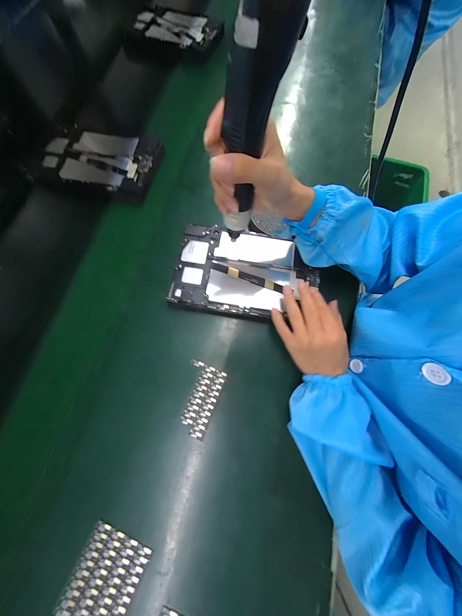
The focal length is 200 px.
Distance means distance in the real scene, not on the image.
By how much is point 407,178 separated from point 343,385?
0.719 m

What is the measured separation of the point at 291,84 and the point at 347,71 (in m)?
0.155

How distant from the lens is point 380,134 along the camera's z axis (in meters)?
1.109

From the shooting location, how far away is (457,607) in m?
0.154

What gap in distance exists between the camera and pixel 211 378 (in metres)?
0.312

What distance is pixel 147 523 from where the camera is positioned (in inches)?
10.51

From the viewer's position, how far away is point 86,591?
0.248 meters

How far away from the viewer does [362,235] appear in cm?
26.3

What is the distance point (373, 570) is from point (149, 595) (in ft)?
0.885

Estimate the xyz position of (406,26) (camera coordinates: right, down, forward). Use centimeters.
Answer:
(58.7, -94.3, 66.2)

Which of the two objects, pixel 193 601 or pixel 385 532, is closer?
pixel 385 532

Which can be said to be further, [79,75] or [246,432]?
[79,75]

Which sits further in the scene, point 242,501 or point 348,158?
point 348,158

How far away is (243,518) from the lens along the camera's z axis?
0.265 metres

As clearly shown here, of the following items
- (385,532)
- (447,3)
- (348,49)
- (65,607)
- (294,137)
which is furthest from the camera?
(447,3)

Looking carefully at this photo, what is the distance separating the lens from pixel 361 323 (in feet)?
0.977

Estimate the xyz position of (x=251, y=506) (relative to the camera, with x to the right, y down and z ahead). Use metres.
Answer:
(0.027, 0.271, 0.269)

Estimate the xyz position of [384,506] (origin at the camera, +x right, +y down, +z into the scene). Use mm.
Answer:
(160, 207, 206)

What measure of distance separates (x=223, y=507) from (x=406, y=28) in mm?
1402

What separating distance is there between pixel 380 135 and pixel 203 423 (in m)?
1.660

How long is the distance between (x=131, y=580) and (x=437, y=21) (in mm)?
1612

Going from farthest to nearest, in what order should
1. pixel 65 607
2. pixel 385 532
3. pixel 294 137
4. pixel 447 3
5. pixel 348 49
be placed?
pixel 447 3
pixel 348 49
pixel 294 137
pixel 65 607
pixel 385 532

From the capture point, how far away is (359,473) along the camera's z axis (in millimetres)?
226
